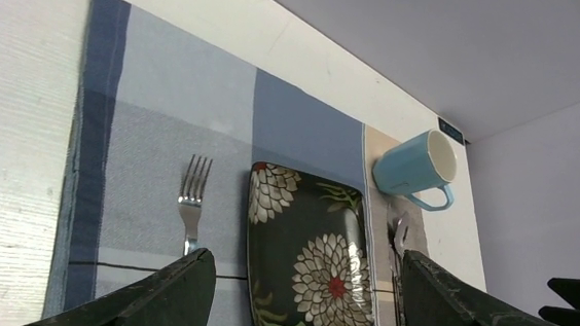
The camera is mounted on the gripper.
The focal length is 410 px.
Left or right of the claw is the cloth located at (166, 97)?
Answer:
left
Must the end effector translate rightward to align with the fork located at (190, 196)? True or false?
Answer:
false
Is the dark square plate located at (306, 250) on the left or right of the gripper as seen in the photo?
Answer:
left
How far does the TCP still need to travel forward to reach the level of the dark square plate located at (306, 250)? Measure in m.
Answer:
0.197
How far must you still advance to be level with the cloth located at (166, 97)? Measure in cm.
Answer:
27.3
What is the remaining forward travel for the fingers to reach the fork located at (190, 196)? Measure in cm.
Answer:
18.9
